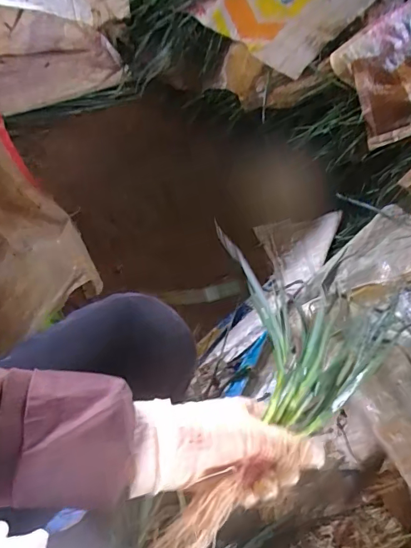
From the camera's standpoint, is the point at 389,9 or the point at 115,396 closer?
the point at 115,396

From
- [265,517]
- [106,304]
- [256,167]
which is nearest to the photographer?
[106,304]

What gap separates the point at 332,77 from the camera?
1.01 m

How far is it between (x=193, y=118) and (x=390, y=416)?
2.873 feet

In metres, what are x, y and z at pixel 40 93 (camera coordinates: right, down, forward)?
(-0.426, -0.467, 1.139)

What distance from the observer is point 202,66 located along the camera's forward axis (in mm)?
1155

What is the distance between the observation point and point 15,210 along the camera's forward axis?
96.2 cm

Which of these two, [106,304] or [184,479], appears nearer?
[184,479]

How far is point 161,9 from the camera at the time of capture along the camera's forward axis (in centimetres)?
115.6

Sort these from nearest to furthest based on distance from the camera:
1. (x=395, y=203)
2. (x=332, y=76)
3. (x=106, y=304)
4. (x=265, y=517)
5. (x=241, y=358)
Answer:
(x=106, y=304), (x=265, y=517), (x=241, y=358), (x=395, y=203), (x=332, y=76)

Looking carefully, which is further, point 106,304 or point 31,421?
point 106,304

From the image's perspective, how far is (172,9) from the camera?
1158mm

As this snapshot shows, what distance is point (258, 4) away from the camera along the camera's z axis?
42.43 inches

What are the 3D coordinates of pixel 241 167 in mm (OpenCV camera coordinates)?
(96, -279, 1134)

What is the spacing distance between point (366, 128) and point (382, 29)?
0.31m

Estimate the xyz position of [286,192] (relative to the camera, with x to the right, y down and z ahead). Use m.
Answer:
(0.206, -0.207, 1.095)

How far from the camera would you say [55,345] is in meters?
0.41

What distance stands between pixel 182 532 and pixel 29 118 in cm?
112.0

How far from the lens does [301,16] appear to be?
109.0 cm

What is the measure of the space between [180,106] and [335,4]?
1.549 feet

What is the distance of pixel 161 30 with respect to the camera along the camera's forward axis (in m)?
1.16

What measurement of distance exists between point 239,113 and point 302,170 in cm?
21.7

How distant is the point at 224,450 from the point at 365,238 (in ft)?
2.03
